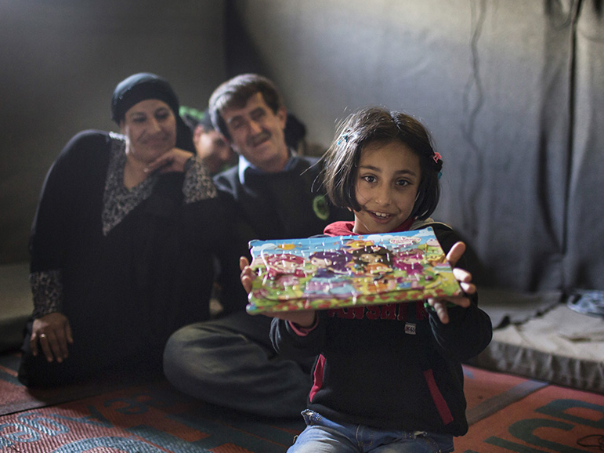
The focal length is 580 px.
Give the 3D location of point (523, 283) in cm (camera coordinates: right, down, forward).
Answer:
(114, 29, 296)

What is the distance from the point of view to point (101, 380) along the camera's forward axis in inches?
86.4

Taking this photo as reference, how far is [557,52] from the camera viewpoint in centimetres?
281

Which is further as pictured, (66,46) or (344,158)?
(66,46)

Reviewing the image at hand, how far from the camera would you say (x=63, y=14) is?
3.33m

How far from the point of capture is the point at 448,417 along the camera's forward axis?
1.14m

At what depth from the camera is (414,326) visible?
1179 mm

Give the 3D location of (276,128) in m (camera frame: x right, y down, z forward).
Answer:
(-0.10, -0.38, 2.24)

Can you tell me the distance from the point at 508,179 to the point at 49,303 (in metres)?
2.22

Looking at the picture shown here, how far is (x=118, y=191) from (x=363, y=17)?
2.06 metres

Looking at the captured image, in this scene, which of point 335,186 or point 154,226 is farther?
point 154,226

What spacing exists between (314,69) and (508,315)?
2.06m

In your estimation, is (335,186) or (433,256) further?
(335,186)

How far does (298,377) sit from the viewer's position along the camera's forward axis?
6.25 ft

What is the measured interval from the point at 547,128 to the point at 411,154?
6.27 feet

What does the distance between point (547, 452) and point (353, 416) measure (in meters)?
0.79

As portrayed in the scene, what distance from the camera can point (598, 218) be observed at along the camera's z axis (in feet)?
8.92

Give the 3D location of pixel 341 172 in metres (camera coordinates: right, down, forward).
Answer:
(0.09, -0.12, 1.28)

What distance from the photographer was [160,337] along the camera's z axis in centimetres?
219

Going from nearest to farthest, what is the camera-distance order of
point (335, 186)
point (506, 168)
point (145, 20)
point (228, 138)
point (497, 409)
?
point (335, 186) → point (497, 409) → point (228, 138) → point (506, 168) → point (145, 20)

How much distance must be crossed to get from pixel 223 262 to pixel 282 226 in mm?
294

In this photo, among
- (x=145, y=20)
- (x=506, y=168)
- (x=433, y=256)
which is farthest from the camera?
(x=145, y=20)

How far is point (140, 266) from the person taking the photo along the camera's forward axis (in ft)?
7.16
